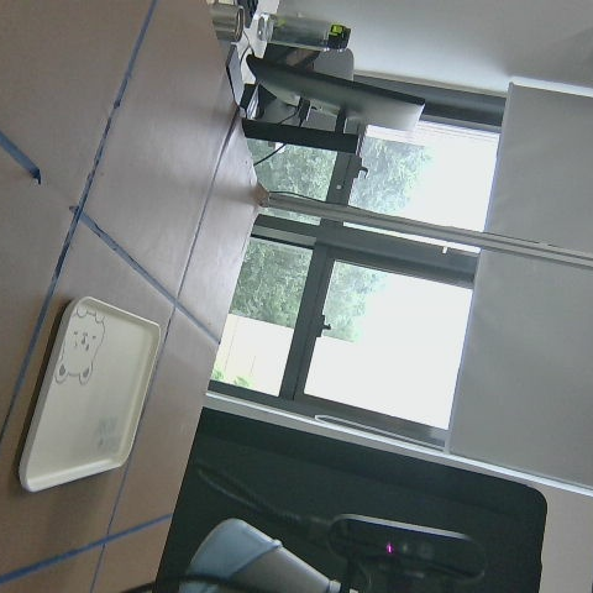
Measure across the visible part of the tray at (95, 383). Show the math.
Real size ~ 22.8 cm
Edge pixels: (68, 481), (116, 308)
Apparent size = sqrt((116 - 68)**2 + (481 - 308)**2) = 180 px
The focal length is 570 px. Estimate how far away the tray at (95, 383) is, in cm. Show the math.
Depth = focal length * real size / apparent size = 570 * 22.8 / 180 = 72.2 cm
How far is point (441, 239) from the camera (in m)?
1.364
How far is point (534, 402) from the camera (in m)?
2.366
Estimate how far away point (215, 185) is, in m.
1.095
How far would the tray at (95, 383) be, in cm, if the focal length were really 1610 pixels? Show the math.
Depth = focal length * real size / apparent size = 1610 * 22.8 / 180 = 203.9 cm
